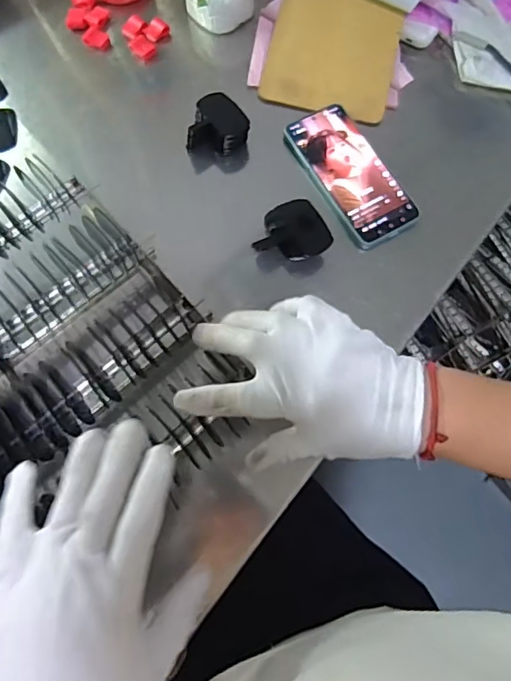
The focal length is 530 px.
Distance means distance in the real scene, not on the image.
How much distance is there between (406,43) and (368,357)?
1.473ft

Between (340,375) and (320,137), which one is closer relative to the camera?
(340,375)

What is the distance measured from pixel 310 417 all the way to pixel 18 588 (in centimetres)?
19.2

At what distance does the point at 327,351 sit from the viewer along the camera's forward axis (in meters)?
0.37

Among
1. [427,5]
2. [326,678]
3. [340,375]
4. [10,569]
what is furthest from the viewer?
[427,5]

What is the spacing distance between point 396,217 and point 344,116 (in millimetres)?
128

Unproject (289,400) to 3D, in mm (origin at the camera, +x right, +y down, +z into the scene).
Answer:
(23, 37, 365)

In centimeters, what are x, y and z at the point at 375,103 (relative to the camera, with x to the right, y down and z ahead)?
(13.6, -26.8, 55.7)

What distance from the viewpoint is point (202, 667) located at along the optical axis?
0.49 meters

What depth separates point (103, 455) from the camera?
0.33 metres

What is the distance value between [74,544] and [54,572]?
1.6cm

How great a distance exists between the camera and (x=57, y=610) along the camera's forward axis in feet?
0.99

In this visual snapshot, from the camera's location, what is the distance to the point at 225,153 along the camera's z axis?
56.0 centimetres

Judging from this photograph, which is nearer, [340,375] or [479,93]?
[340,375]

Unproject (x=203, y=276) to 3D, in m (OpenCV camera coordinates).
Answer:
(-0.101, -0.133, 1.034)

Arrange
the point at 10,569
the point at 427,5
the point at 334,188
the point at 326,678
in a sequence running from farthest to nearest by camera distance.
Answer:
the point at 427,5, the point at 334,188, the point at 10,569, the point at 326,678

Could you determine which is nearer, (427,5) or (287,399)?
(287,399)

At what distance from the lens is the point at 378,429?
1.187 ft

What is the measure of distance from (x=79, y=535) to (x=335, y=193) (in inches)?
14.80

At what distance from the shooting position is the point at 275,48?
0.57 meters

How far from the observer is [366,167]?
531 mm

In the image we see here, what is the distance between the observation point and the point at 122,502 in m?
0.33

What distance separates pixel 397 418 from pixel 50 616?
0.23 meters
